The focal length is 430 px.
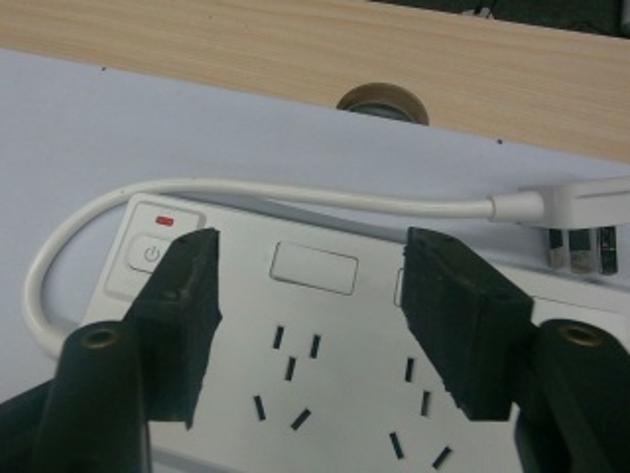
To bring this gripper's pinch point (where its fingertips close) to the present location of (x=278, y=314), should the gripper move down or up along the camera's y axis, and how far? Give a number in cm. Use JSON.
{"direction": "down", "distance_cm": 2.0}

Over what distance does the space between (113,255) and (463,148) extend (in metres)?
0.155

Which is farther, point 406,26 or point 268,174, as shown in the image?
point 406,26

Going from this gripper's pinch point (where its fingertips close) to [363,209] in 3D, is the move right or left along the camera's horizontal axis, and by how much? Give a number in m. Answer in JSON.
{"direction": "right", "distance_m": 0.021}

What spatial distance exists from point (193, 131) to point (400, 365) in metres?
0.140

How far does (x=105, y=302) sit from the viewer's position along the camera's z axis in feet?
0.483

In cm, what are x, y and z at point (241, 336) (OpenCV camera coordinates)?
(-2.5, 3.4, 14.4)

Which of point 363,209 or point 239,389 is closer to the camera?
point 239,389

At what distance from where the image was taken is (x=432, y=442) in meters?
0.134

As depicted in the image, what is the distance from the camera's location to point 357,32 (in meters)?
0.252

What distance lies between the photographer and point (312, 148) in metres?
0.199

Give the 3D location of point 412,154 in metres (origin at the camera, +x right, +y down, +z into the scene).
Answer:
(0.043, -0.037, 0.198)

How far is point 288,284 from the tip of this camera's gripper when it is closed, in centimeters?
4.0

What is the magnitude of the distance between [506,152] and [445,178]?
0.098ft

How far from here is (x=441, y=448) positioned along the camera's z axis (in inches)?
5.26

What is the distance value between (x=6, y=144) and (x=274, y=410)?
185mm

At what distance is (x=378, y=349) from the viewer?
0.469 ft

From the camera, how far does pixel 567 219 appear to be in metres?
0.154

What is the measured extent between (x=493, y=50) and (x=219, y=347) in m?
0.220

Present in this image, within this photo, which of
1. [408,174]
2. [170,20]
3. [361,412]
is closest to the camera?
[361,412]

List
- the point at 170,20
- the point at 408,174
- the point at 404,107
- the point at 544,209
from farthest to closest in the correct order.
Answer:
the point at 170,20 > the point at 404,107 > the point at 408,174 > the point at 544,209

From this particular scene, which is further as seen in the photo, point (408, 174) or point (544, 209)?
point (408, 174)

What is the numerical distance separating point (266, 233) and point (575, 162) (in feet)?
0.460

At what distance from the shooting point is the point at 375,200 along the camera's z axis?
6.61 inches

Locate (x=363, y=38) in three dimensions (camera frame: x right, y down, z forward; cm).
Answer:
(2.7, -11.5, 25.1)

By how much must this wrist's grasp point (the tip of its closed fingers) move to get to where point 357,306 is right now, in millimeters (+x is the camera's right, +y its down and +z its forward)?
(16, 17, 35)

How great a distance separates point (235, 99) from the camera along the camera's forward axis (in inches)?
8.20
